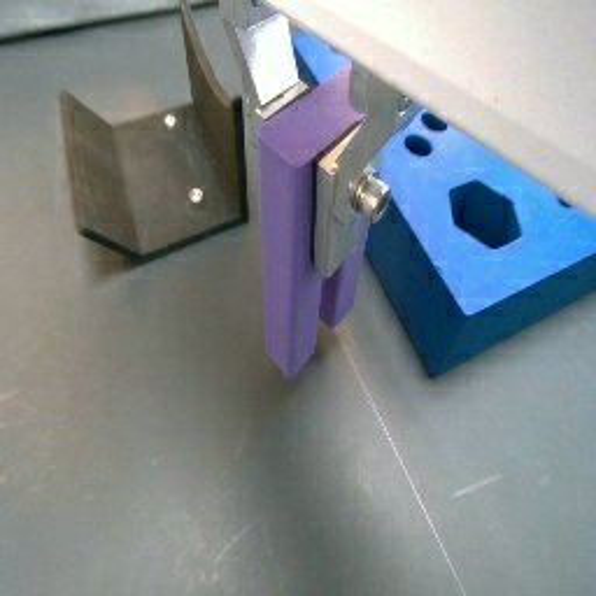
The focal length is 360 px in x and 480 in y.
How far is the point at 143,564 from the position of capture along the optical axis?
6.56 inches

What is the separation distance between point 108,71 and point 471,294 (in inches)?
14.26

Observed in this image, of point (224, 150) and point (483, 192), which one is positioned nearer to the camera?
point (483, 192)

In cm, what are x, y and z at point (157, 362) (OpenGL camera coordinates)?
(-7.9, -2.8, -21.4)

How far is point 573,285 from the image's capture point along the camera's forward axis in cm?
22.2

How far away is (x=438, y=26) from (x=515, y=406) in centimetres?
19.9

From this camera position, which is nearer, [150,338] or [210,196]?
[150,338]

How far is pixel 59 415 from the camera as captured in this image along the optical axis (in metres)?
0.20

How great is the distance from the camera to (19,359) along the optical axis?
0.691 feet

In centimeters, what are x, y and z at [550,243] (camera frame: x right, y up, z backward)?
(14.5, 2.3, -20.1)

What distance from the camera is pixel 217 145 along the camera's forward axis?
10.70 inches

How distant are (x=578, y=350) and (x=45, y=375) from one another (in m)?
0.33

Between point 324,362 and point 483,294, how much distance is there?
0.09 meters

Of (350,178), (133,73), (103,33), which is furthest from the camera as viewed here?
(103,33)

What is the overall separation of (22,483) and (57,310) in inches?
3.15

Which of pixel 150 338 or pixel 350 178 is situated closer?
pixel 350 178

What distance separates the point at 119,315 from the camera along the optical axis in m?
0.23

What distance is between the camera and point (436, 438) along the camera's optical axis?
0.20 metres

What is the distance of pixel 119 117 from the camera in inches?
12.61

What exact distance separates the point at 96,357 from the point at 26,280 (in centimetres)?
7.2

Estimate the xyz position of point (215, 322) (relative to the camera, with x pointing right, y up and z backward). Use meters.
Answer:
(-0.048, -0.012, -0.228)

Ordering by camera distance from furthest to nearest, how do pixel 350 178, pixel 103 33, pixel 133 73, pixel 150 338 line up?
pixel 103 33, pixel 133 73, pixel 150 338, pixel 350 178

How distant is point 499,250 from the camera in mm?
197
